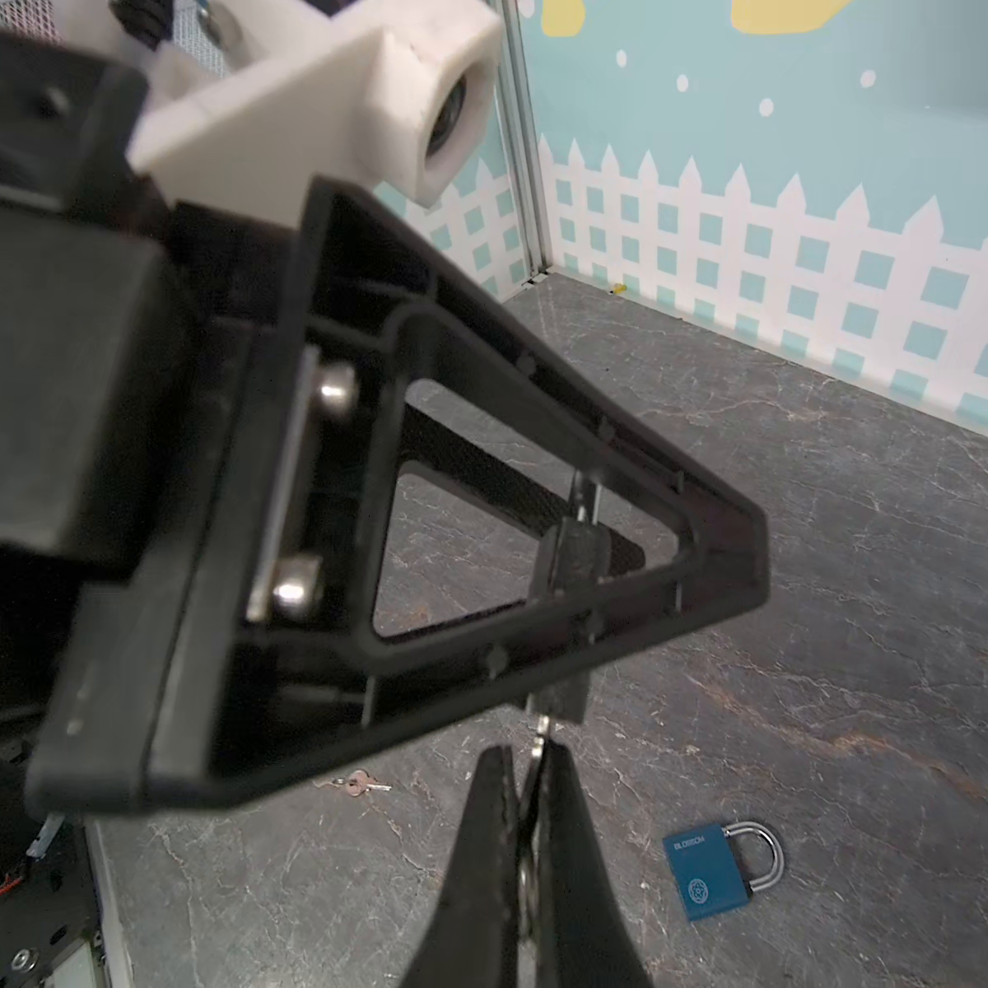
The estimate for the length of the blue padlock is 6.6 centimeters.
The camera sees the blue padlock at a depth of 29.9 centimeters.
